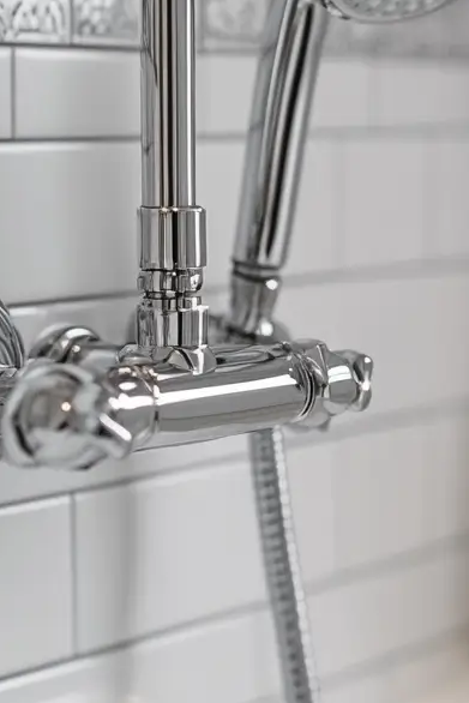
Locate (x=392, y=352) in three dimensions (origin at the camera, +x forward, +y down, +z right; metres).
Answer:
(1.38, 0.00, 0.12)

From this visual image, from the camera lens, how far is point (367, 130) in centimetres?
134

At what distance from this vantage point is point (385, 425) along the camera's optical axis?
1379mm

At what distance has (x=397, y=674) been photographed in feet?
4.60

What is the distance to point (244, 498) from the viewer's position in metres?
1.21

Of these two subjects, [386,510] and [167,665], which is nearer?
[167,665]

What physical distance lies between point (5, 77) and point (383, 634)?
577 millimetres

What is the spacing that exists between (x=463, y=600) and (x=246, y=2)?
56 cm

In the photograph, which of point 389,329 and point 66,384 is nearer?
point 66,384

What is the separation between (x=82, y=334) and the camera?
3.02 feet

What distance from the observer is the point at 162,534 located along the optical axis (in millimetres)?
1150

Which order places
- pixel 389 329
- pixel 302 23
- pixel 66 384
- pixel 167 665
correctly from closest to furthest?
1. pixel 66 384
2. pixel 302 23
3. pixel 167 665
4. pixel 389 329

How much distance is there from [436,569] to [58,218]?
55 cm

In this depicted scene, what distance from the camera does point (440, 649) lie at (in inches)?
57.9

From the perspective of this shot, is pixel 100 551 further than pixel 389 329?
No

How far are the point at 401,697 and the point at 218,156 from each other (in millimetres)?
469

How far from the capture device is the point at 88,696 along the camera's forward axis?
3.59ft

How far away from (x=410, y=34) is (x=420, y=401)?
280 millimetres

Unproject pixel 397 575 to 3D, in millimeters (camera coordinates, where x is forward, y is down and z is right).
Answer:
(1405, 169, 124)

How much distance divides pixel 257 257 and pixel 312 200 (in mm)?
257

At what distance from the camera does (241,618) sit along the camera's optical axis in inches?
48.0

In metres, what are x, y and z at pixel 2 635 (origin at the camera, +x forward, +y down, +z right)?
(1.03, 0.16, -0.13)

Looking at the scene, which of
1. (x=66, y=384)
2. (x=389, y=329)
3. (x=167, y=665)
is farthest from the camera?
(x=389, y=329)
